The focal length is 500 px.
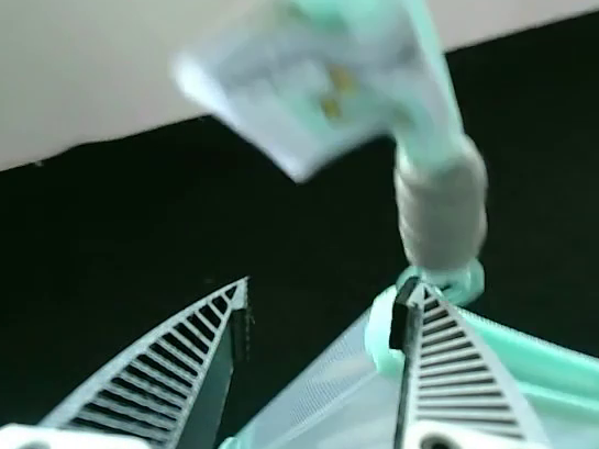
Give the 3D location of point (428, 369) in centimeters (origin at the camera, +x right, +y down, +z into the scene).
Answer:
(2.5, 2.8, 9.7)

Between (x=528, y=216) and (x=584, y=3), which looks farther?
(x=584, y=3)

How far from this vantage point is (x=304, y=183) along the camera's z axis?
1.716ft

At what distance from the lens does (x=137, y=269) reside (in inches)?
18.59

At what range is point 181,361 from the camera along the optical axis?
0.103m

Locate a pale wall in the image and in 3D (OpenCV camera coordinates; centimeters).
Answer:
(48, 68), at (-25.6, -15.9, 50.4)

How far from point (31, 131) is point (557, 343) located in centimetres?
56.2

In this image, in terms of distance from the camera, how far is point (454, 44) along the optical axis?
2.143 feet

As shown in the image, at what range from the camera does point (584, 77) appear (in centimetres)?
60.1

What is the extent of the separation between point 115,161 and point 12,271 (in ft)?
0.524

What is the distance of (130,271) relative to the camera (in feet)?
1.545

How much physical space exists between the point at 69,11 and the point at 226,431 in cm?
40.4

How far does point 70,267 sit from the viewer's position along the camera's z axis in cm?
48.0

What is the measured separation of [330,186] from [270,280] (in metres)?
0.128

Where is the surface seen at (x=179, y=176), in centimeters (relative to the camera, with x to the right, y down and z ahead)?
(-13.2, -5.3, 54.4)

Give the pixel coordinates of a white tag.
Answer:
[290,79]

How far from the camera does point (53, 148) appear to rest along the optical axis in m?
0.572

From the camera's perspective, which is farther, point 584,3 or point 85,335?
point 584,3
